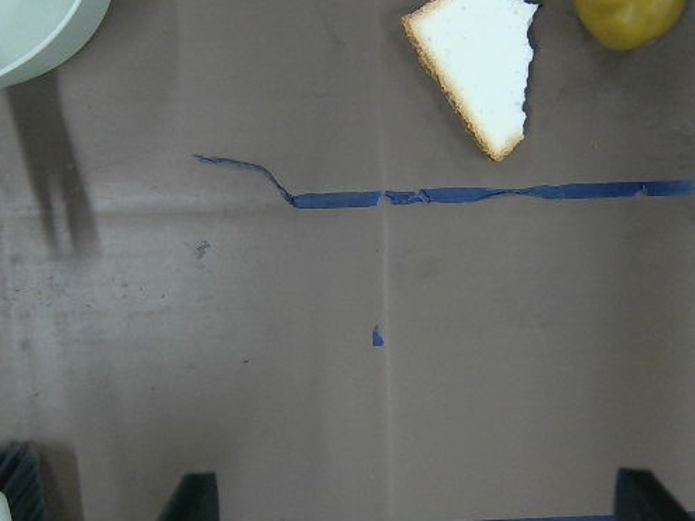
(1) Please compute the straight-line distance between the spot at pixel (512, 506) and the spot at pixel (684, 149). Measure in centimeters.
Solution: 27.6cm
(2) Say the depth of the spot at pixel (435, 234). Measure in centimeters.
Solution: 43.8cm
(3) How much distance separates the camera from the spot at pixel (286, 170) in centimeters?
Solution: 43.3cm
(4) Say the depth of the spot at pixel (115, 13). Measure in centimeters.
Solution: 41.8cm
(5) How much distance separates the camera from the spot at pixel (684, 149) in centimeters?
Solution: 42.6cm
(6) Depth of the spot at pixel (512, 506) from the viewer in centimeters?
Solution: 46.9cm
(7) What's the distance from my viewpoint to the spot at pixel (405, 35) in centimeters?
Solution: 41.7cm
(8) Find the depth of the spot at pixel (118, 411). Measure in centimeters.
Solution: 46.2cm
